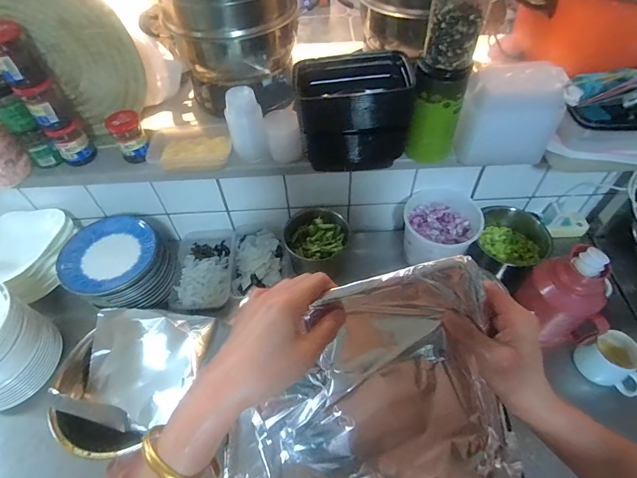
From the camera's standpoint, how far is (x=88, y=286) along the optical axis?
2.539 feet

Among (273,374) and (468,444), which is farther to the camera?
(468,444)

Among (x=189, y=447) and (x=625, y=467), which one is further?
(x=625, y=467)

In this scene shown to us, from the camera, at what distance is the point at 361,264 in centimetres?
102.8

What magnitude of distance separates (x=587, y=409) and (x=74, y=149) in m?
1.22

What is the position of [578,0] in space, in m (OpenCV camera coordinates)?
(0.538, -0.493, 0.794)

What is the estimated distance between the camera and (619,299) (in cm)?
88.6

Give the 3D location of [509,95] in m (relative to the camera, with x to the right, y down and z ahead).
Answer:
(0.348, -0.262, 0.699)

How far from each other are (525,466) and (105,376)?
0.81 metres

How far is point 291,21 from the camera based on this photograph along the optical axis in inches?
32.23

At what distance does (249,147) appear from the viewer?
2.564 feet

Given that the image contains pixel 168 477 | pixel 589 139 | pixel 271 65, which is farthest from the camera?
pixel 271 65

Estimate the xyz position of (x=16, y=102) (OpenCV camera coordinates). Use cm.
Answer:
(-55.4, -25.0, 70.3)

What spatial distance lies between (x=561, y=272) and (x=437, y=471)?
48.2 centimetres

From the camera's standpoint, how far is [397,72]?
0.67 m

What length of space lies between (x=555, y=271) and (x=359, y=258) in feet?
1.49

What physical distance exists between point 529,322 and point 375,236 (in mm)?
677

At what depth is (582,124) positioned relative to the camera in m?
0.72

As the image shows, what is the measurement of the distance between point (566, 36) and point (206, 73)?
81.7 cm

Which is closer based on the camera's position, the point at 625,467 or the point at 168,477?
the point at 168,477

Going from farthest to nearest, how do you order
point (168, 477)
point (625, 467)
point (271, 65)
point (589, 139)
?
point (271, 65) > point (589, 139) > point (625, 467) > point (168, 477)

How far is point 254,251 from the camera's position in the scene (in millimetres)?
928

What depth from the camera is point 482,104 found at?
2.364 feet
